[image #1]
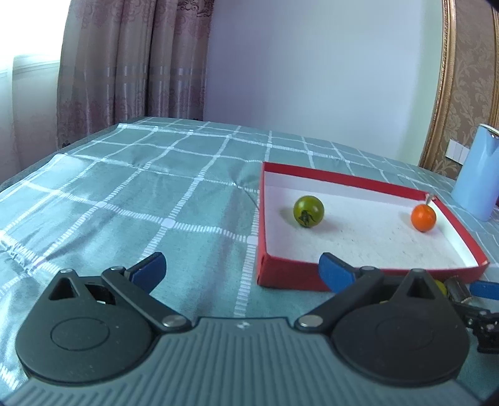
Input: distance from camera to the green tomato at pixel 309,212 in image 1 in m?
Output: roughly 0.244 meters
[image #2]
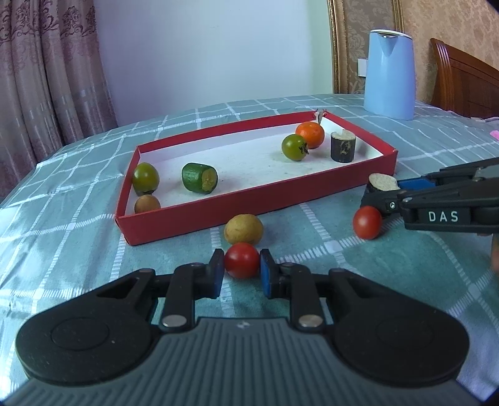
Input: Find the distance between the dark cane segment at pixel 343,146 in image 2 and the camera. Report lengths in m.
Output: roughly 0.279 meters
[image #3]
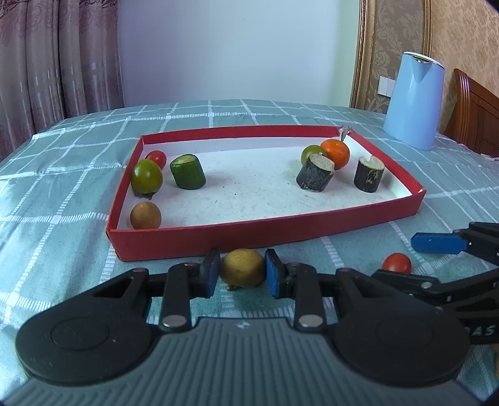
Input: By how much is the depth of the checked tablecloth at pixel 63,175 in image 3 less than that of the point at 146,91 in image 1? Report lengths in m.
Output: 0.642 meters
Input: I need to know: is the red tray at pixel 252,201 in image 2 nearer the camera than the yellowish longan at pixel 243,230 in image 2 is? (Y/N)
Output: N
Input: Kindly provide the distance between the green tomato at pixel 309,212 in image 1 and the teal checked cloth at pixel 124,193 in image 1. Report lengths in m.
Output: roughly 0.222 meters
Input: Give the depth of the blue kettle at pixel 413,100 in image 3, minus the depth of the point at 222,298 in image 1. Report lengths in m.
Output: 0.247 meters
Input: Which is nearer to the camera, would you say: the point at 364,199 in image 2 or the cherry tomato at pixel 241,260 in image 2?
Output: the cherry tomato at pixel 241,260 in image 2
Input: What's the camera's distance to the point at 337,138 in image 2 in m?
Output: roughly 0.278 meters
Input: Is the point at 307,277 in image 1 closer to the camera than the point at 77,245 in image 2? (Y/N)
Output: Y
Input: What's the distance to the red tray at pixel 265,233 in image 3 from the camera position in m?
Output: roughly 0.173 meters
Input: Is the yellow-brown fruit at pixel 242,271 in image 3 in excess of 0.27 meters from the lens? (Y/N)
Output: N
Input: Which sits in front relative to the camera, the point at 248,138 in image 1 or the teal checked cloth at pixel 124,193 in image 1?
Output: the teal checked cloth at pixel 124,193 in image 1
